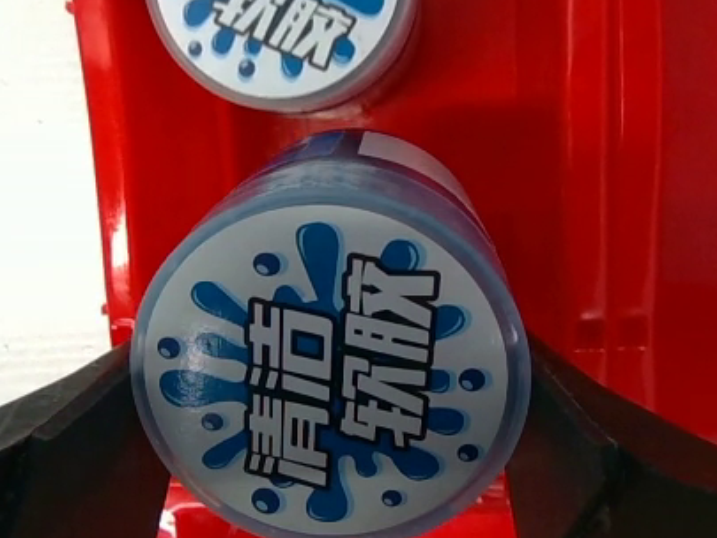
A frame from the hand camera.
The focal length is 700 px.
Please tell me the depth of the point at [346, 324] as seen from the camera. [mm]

111mm.

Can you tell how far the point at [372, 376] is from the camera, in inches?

4.5in.

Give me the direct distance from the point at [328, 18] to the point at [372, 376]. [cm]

8.6cm.

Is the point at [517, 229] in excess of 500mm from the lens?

Nope.

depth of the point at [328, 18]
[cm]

15.6cm.

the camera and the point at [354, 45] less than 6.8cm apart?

Nope.

